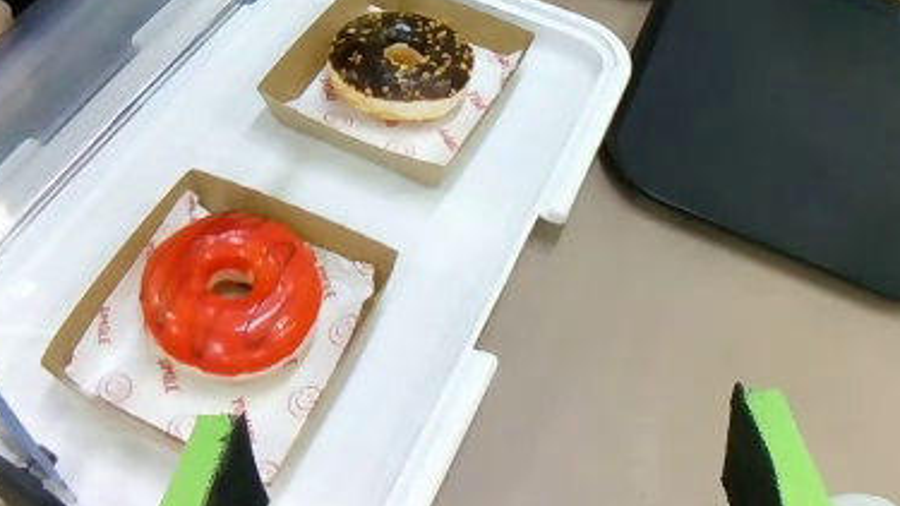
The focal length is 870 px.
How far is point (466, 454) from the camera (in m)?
0.412
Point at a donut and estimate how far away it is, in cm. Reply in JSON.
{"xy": [229, 284], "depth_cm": 43.1}
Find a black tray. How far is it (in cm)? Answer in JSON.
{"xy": [790, 109], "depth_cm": 60.3}
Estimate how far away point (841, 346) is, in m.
0.468
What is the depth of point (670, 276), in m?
0.493
